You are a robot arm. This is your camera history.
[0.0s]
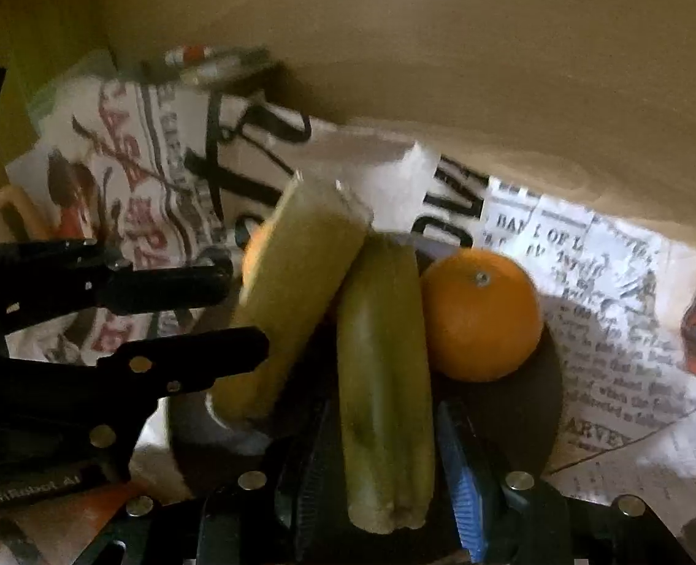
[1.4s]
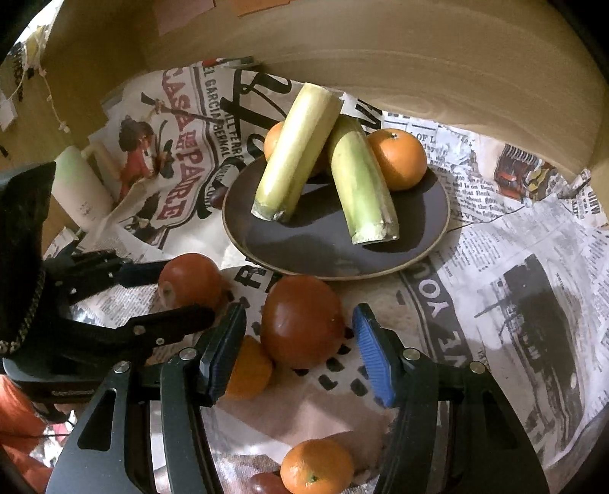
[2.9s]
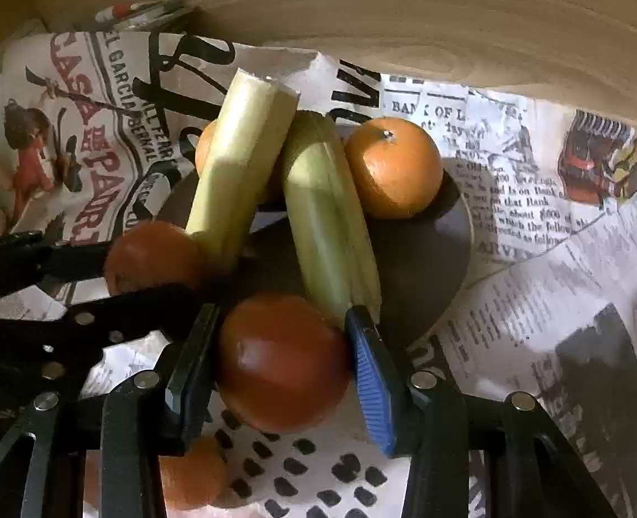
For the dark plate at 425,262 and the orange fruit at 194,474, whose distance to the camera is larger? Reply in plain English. Depth comparison of the dark plate at 425,262 and the orange fruit at 194,474: the farther is the dark plate.
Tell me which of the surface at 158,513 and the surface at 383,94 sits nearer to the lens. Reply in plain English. Between the surface at 158,513 and the surface at 383,94, the one more in the foreground is the surface at 158,513.
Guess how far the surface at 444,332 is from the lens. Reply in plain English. The estimated depth of the surface at 444,332 from the camera is 0.162 m.
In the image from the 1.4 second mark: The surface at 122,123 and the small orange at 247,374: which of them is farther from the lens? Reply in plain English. Of the two, the surface at 122,123 and the small orange at 247,374, the farther is the surface at 122,123.
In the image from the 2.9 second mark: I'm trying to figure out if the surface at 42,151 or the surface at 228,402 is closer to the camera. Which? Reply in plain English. Between the surface at 228,402 and the surface at 42,151, the nearer to the camera turns out to be the surface at 228,402.
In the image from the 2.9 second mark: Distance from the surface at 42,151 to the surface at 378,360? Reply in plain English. From the surface at 378,360 to the surface at 42,151 it is 0.359 m.
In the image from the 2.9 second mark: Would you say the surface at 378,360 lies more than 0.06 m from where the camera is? Yes.
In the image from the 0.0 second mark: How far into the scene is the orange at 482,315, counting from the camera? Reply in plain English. The orange at 482,315 has a depth from the camera of 0.146 m.
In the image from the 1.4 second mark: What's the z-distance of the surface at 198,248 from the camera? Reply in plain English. The image puts the surface at 198,248 at a depth of 0.200 m.
